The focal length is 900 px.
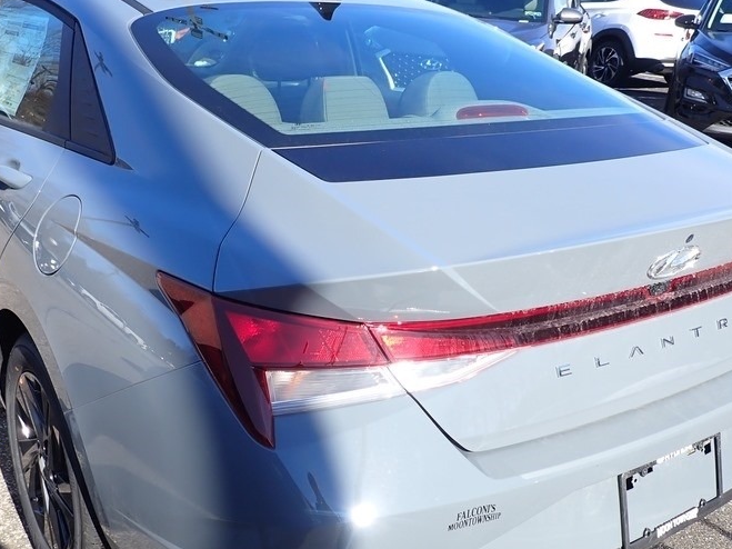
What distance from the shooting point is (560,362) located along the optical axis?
173 centimetres

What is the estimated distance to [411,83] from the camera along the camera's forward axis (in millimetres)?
2530

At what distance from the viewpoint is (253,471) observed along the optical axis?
154 cm

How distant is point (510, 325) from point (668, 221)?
41 cm

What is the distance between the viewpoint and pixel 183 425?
5.35 ft

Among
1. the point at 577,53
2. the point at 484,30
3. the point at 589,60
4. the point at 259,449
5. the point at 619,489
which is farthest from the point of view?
the point at 589,60

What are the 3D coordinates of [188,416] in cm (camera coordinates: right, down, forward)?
(-32, 26, 162)

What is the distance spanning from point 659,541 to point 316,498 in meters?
0.89

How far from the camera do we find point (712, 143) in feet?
8.04

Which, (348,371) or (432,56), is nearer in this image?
(348,371)

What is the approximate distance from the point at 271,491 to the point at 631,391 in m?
0.79

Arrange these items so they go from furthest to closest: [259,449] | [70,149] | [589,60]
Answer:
[589,60]
[70,149]
[259,449]

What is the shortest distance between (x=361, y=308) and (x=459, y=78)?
4.18 feet

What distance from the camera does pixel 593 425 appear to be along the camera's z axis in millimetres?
1807

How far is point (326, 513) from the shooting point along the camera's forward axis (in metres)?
1.52

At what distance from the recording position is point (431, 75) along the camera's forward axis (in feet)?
8.54

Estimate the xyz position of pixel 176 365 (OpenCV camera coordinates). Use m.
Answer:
(-0.35, 0.17, 1.64)

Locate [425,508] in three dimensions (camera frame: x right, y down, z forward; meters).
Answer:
(0.10, 0.41, 1.57)

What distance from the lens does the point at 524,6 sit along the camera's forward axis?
974cm

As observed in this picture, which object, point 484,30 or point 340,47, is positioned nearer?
point 340,47

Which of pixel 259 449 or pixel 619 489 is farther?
pixel 619 489

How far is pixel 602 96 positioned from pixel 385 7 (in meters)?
0.77

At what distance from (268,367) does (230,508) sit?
0.88 ft
